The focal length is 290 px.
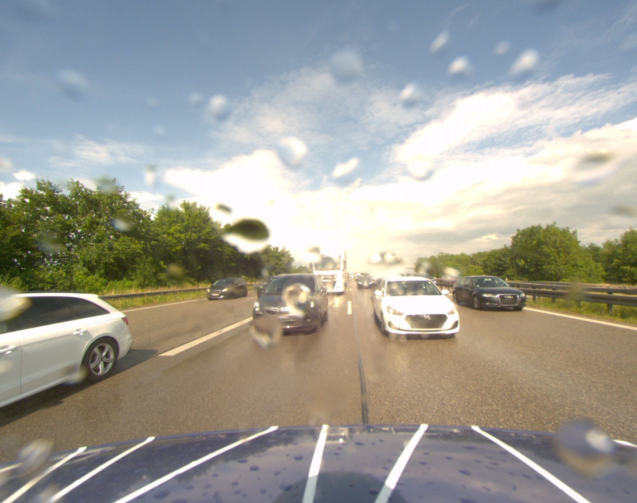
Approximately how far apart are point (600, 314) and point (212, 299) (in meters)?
20.6

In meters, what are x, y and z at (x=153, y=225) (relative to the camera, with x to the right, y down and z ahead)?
(-14.20, -2.16, 25.83)

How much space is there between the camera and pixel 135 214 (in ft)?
83.4

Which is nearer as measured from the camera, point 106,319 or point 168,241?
point 106,319

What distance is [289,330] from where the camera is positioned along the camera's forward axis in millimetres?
7242

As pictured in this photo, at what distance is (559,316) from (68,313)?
13.7 m

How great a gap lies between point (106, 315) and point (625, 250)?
5071 cm

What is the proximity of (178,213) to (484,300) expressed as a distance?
29450 mm

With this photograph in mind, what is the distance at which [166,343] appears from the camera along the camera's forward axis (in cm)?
739

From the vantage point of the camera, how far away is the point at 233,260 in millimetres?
46766

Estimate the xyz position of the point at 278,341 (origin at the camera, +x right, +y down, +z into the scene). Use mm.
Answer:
(-1027, 2312, 7295)

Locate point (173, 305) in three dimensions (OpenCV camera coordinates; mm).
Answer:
(-9156, 3440, 18413)

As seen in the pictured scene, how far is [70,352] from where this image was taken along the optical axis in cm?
393

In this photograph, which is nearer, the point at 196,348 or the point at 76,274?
the point at 196,348

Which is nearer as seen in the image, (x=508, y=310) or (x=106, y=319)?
(x=106, y=319)

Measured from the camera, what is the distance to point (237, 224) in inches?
1821

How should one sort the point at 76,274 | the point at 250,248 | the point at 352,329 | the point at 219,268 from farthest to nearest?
the point at 250,248 → the point at 219,268 → the point at 76,274 → the point at 352,329

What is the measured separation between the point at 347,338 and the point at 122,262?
21.6 m

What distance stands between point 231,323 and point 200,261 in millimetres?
26221

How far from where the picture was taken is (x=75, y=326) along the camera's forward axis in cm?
427

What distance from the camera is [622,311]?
8.94 meters

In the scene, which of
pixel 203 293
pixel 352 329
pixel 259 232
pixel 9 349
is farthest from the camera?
pixel 259 232

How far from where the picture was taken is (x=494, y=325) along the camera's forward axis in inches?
340
